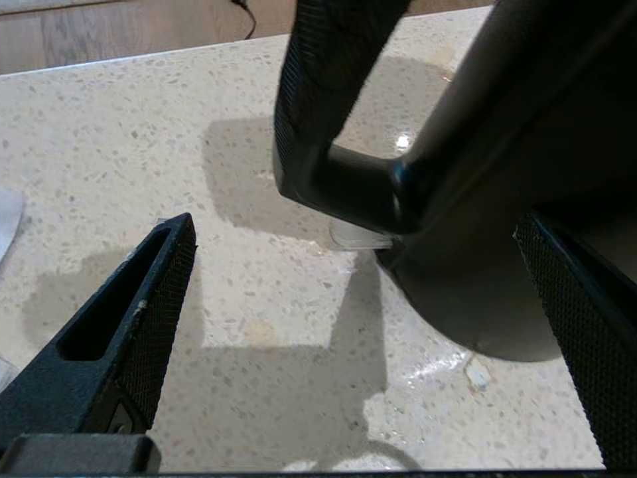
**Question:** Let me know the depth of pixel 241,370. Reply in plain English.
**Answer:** The image puts pixel 241,370 at a depth of 19.2 centimetres.

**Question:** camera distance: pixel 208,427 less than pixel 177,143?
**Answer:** Yes

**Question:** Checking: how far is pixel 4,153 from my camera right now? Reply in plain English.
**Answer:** Along the camera's viewing axis, pixel 4,153 is 22.1 centimetres out.

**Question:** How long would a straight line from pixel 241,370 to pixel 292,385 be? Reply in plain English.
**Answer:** distance from pixel 241,370 to pixel 292,385 is roughly 2.4 centimetres

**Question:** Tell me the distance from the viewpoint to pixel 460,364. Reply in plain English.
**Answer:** In camera coordinates, pixel 460,364 has a depth of 20.4 centimetres.

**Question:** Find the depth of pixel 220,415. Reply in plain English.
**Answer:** The z-distance from the camera to pixel 220,415 is 18.4 centimetres.

